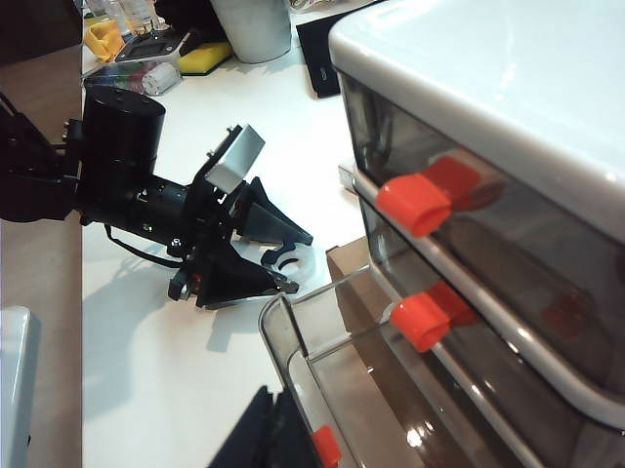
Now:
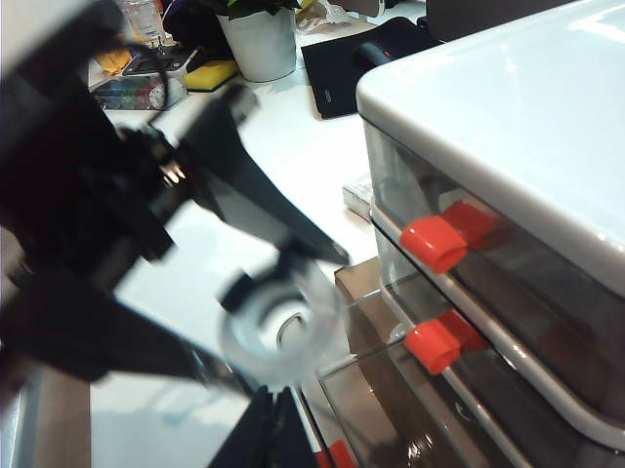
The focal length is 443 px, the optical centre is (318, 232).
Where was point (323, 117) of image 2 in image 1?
[319, 96]
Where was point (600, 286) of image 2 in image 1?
[600, 235]
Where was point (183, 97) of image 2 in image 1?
[176, 82]
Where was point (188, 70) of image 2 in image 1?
[181, 54]
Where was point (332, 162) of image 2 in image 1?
[328, 141]
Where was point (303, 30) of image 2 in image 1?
[298, 9]
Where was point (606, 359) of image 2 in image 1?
[611, 325]
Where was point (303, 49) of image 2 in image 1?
[298, 27]
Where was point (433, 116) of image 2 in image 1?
[409, 57]
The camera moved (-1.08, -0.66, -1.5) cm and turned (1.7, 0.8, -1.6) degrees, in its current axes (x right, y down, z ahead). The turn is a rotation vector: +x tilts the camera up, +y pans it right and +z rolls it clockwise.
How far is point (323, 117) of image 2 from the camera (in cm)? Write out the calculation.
In image 1: (319, 96)
Lens distortion: small
Without the rotation = (319, 96) rotated by (-1.7, -0.8, 1.6) degrees = (316, 110)
Shift in x = 316 − 323 = -7 px, too small to triangulate
Depth ≈ 72.9 cm
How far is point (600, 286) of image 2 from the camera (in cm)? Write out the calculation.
In image 1: (600, 235)
Lens distortion: small
Without the rotation = (600, 235) rotated by (-1.7, -0.8, 1.6) degrees = (591, 256)
Shift in y = 256 − 286 = -30 px
Pixels from centre = 256 − 232 = 24 px
Depth = (focal length × move down − pixels from centre × move ahead) ÷ shift = (443 × (-0.66) − 24 × (-1.5)) ÷ (-30) = (-292.38 − (-36)) ÷ (-30) = -256.38 ÷ (-30) = 8.5 cm
